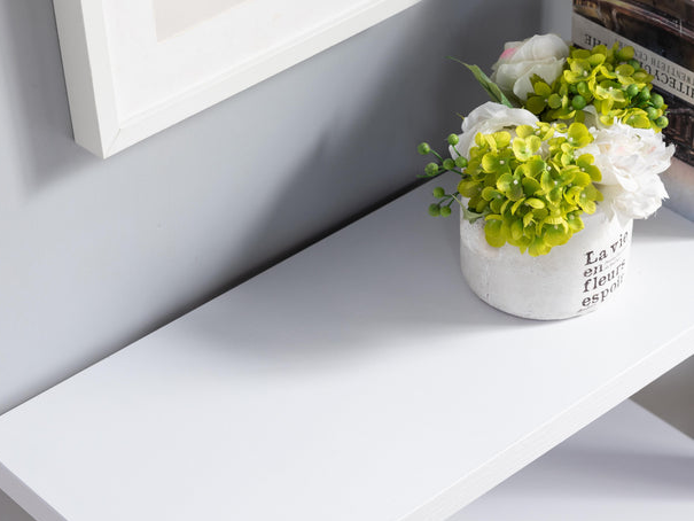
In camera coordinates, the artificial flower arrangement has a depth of 133 cm.
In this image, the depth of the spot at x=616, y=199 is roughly 134 cm.
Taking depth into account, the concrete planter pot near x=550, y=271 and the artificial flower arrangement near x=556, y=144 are 10 cm apart.
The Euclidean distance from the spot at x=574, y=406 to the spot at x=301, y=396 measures 20 cm.
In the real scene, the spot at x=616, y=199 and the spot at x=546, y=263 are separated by 7 cm, point to point.
